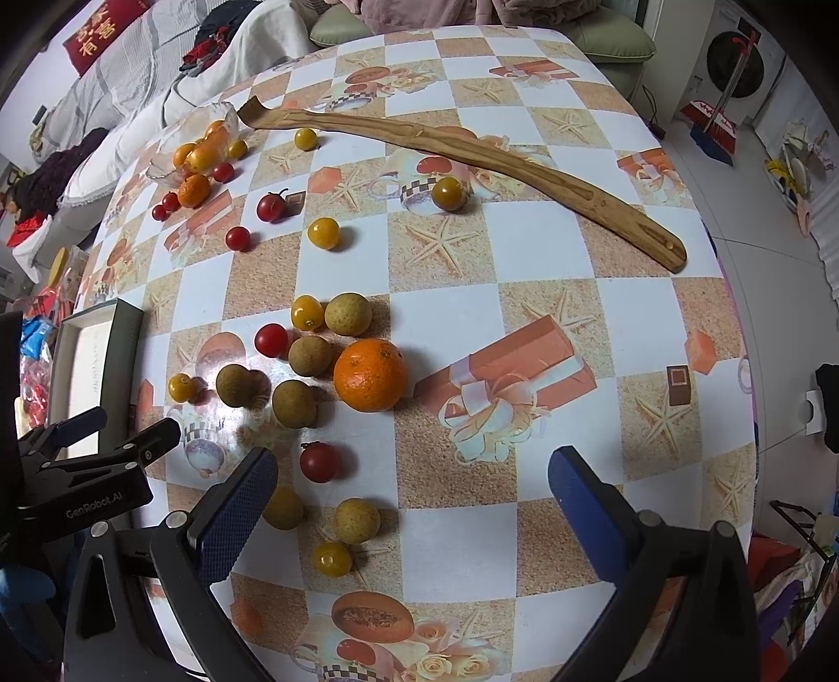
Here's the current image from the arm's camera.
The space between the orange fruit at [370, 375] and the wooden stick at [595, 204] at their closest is 14.3 cm.
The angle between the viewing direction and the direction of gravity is 17°.
